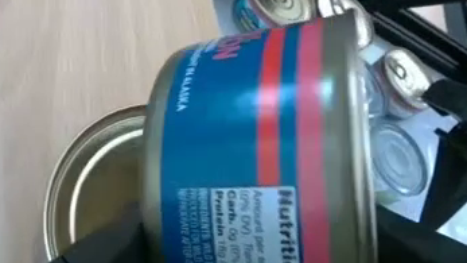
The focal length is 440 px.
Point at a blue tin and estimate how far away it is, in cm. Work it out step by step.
Pixel: (268, 184)
Endpoints: (142, 193), (370, 187)
Span in the image = √((370 - 142)² + (193 - 187)²) = 228 px
Actual span ≈ 4.3 cm
Distance from the camera = focal length · actual span / span in the image = 440 · 4.3 / 228 = 8.3 cm
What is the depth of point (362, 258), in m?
0.075
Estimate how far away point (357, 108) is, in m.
0.075
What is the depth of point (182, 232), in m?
0.085
